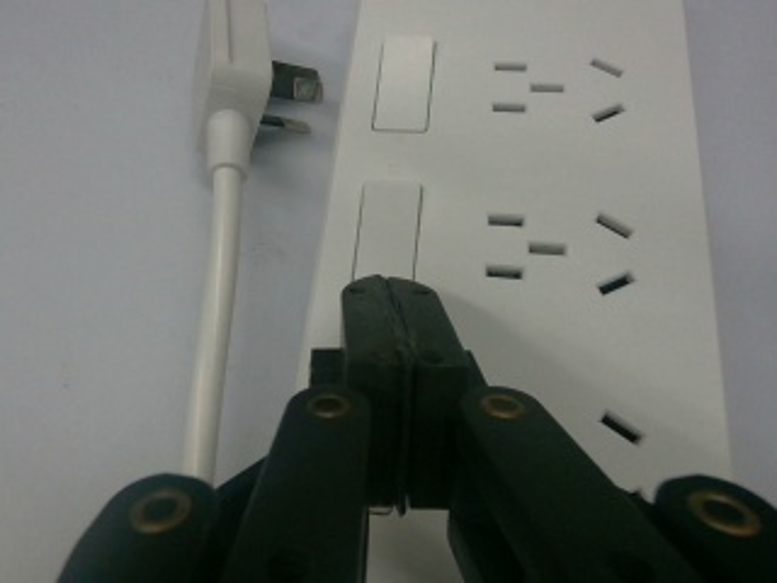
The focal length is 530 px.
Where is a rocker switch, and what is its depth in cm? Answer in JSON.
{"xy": [387, 229], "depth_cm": 12.2}
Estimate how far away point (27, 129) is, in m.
0.181
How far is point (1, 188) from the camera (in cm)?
17.4
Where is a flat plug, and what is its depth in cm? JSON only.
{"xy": [239, 66], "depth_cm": 13.2}
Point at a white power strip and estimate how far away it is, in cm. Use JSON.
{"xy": [542, 229], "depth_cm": 11.7}
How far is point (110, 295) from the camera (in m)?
0.155
